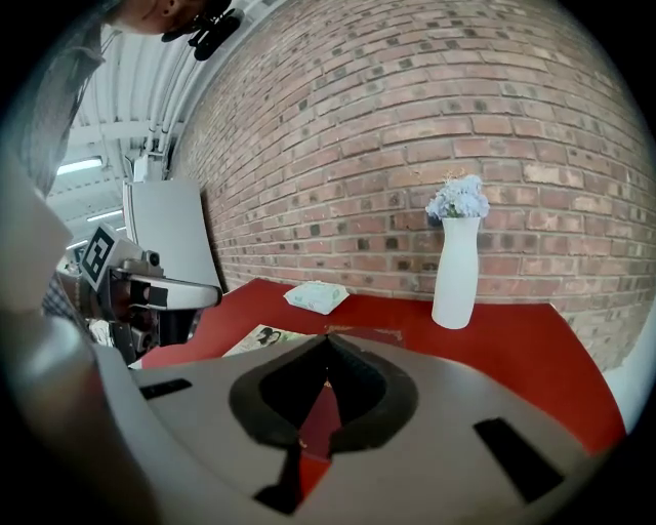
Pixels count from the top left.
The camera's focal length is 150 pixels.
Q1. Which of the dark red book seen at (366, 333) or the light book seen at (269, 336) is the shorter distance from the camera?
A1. dark red book

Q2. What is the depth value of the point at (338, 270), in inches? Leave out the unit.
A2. 21.0

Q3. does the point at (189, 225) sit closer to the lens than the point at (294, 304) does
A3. Nope.

